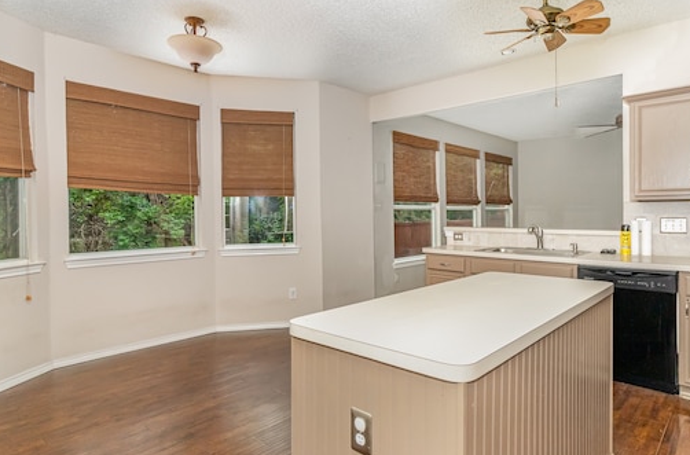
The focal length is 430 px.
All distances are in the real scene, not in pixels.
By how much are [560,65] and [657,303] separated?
2.15 meters

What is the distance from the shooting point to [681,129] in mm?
2976

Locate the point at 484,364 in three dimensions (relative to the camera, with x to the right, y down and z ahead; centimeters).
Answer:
(34, 34, 104)

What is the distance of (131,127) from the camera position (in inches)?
155

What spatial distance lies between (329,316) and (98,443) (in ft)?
5.79

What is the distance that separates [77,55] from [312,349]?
142 inches

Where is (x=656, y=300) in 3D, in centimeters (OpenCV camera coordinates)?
(212, 50, 289)

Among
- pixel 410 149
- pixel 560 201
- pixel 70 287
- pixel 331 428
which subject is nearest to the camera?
pixel 331 428

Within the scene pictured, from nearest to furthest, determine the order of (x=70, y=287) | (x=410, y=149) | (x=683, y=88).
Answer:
(x=683, y=88) → (x=70, y=287) → (x=410, y=149)

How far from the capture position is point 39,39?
339 centimetres

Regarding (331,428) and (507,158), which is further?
(507,158)

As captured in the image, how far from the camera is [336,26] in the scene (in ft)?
10.8

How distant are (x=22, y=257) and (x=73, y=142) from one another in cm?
102

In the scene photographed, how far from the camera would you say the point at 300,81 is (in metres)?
4.66

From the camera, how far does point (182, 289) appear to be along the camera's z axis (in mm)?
4308

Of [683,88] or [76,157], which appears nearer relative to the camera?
[683,88]

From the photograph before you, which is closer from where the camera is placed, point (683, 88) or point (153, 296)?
point (683, 88)

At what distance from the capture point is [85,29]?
3.33 m

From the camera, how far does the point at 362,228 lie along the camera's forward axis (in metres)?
5.14

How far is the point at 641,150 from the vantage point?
10.3ft

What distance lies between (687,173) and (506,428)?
2811mm

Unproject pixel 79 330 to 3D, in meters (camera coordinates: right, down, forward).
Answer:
(-2.26, 0.87, 3.65)

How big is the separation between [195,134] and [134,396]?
260 centimetres
